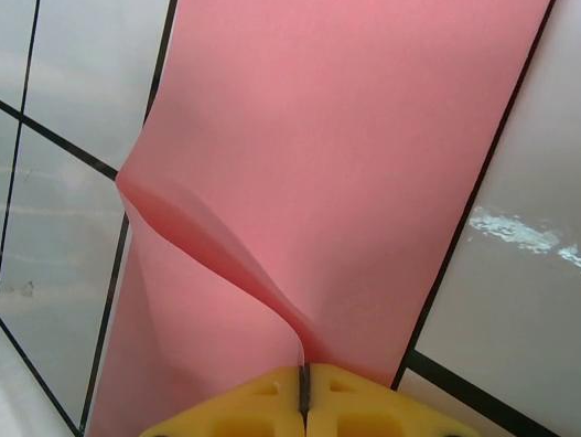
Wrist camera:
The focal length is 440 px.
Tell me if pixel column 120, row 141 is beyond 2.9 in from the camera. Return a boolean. true
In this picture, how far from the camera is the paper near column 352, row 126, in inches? approx. 3.5 in
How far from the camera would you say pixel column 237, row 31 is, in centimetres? approx. 11.2 cm
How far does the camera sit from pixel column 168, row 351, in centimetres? approx. 12.9 cm
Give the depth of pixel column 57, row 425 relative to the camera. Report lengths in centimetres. approx. 17.5 cm
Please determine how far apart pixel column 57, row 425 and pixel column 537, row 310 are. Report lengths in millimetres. approx. 185 mm
